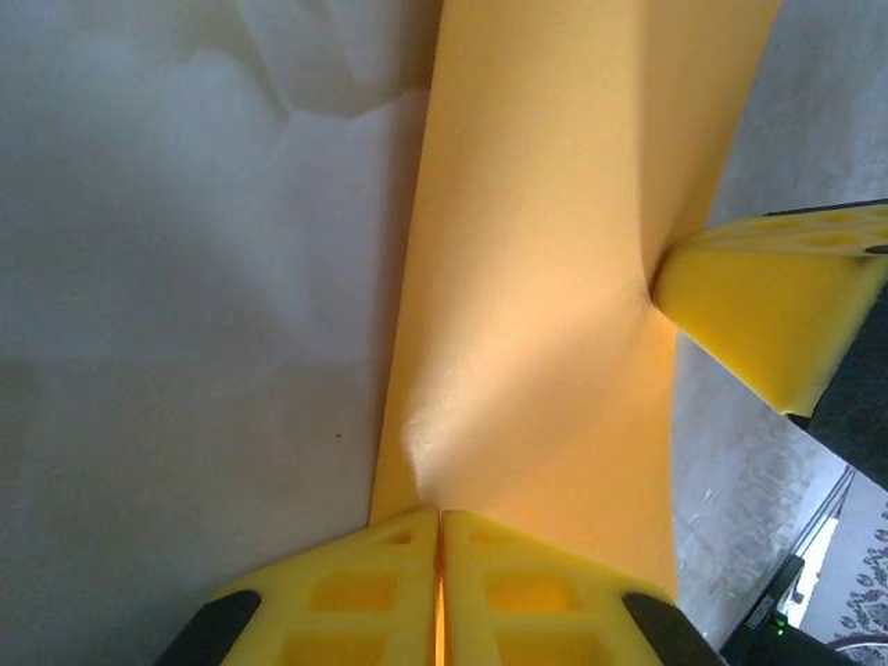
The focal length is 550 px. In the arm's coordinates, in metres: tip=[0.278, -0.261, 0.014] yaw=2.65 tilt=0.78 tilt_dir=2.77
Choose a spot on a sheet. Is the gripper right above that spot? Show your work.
Sheet: pixel (555, 265)
Spot straight below the gripper: (432, 532)
Offset right in the picture ~ 0.029 m
Offset up in the picture ~ 0.043 m
Picture right, in the arm's axes = (cos(yaw), sin(yaw)) = (cos(2.65), sin(2.65)) = (-0.882, 0.472)
Picture up, in the arm's axes = (-sin(yaw), cos(yaw)) = (-0.472, -0.882)
Move = offset right * picture right + offset up * picture up = 0.029 * (-0.882, 0.472) + 0.043 * (-0.472, -0.882) = (-0.046, -0.024) m
Goal = tip + move = (0.278, -0.261) + (-0.046, -0.024) = (0.232, -0.285) m
Length of the move = sqrt((-0.046)**2 + (-0.024)**2) = 0.052 m
Lined up (within 0.02 m)? 0.052 >= 0.02, so no
